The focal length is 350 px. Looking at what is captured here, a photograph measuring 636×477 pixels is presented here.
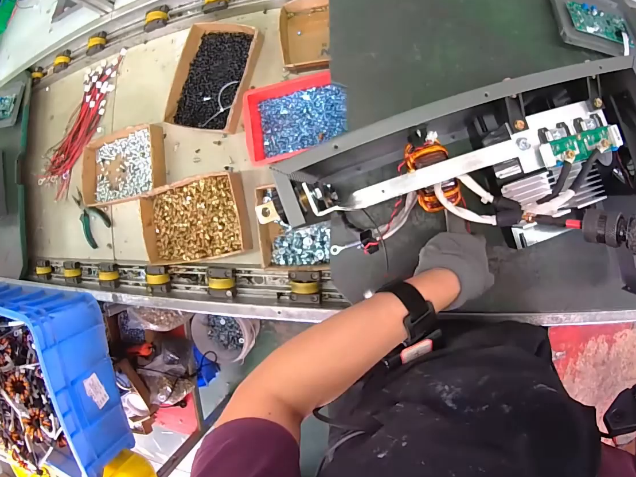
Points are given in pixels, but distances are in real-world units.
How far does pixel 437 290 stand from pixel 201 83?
0.578m

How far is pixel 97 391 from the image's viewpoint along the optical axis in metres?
0.626

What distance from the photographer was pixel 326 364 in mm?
283

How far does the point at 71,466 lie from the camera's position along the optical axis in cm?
56.1

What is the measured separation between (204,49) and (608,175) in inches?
28.54

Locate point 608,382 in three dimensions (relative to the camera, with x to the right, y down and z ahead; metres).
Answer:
(0.566, 0.272, 0.468)

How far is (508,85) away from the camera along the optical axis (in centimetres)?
26.6

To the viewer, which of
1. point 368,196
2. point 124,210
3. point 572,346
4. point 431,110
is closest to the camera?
point 431,110

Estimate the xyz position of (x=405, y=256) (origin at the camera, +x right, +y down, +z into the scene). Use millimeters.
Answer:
(127, 26, 506)

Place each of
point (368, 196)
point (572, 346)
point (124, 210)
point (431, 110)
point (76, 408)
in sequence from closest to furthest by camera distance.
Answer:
point (431, 110) < point (368, 196) < point (572, 346) < point (76, 408) < point (124, 210)

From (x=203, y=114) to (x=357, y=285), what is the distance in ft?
1.414

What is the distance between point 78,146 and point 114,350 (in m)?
0.781

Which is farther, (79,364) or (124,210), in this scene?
(124,210)

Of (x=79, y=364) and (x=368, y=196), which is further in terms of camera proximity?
(x=79, y=364)

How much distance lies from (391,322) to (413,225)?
0.218 meters

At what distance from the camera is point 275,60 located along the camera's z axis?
0.600m

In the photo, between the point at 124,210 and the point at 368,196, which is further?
the point at 124,210

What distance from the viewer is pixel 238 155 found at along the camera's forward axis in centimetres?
64.1

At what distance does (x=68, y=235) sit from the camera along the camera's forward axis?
2.585 feet

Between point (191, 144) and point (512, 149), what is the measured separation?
1.899ft

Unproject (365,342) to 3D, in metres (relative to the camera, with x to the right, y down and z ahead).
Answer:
(0.042, 0.092, 0.302)

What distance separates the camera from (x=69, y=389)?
1.758 feet

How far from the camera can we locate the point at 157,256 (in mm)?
677
